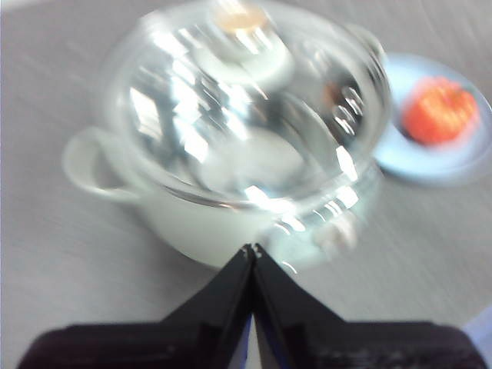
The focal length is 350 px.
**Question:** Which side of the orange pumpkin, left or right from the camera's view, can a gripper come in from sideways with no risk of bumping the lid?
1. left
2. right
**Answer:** 2

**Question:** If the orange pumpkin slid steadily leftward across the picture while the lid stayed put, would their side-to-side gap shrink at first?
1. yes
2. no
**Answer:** 1

